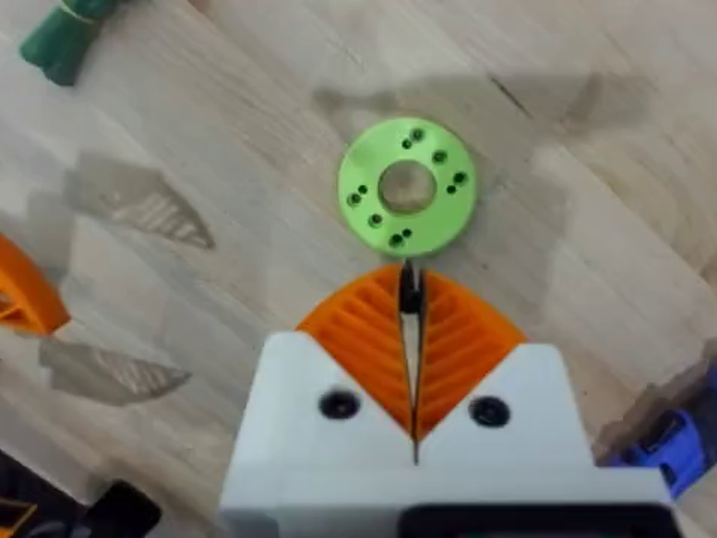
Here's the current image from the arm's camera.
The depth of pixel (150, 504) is 448 millimeters.
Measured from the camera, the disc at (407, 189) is 363 millimeters away.
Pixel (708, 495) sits 415 millimeters from the camera.
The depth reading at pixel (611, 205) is 357 millimeters.
